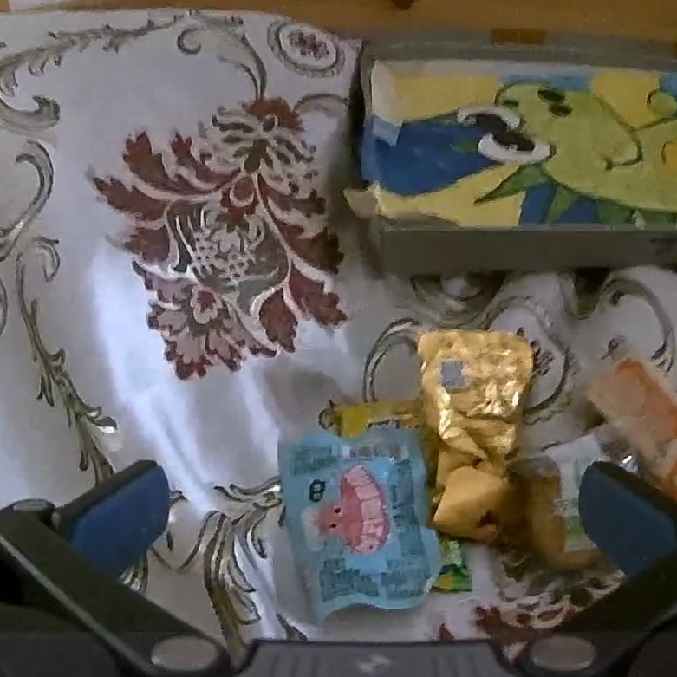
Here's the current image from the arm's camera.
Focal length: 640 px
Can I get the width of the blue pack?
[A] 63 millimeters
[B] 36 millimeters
A

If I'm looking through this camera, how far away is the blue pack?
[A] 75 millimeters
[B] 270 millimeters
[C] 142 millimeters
B

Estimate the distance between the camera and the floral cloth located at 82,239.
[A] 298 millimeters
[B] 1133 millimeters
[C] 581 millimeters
A

